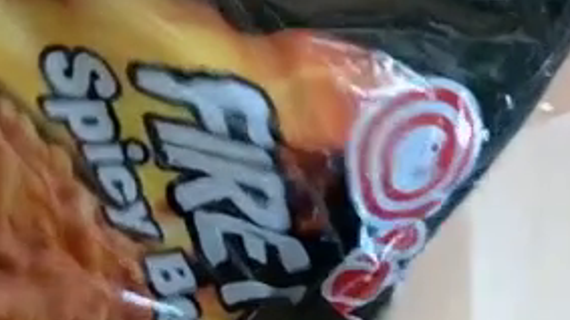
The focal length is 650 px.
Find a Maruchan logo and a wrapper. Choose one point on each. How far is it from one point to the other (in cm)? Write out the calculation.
Maruchan logo: at (419, 133), depth ~ 9.0 cm
Wrapper: at (178, 111), depth ~ 9.2 cm
Gap across the image ~ 3.4 cm
Depth gap = 9.2 - 9.0 = 0.2 cm
Straight-line distance = sqrt(gap across the image**2 + depth gap**2) = sqrt(3.4**2 + 0.2**2) = 3.4 cm
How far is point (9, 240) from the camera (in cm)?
10.7
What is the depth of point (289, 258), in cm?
9.9
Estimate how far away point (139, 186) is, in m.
0.098
